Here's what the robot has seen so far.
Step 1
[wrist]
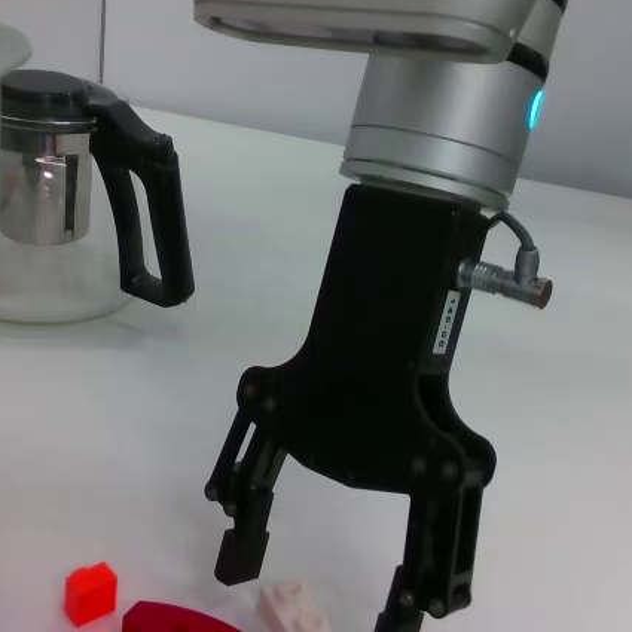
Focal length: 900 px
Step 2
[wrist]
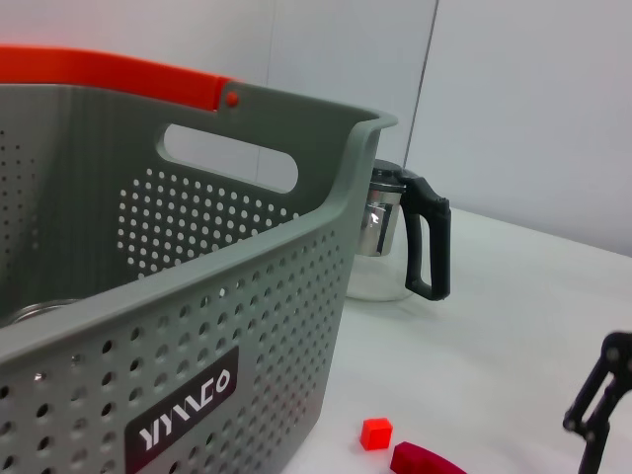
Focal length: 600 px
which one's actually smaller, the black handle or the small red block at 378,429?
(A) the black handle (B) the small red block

B

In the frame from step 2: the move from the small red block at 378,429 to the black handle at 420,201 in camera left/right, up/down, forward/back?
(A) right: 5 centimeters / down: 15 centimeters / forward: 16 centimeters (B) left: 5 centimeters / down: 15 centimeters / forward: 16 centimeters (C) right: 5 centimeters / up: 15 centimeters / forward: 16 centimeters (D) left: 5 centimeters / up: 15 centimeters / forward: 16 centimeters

C

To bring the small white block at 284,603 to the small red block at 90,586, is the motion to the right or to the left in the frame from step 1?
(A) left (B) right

A

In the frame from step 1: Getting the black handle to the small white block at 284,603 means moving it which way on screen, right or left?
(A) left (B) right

B

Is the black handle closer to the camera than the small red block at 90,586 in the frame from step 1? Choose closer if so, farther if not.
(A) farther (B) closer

A

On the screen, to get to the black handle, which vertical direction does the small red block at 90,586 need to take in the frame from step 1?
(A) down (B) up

B

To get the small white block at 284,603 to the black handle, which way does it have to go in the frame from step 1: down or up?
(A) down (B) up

B

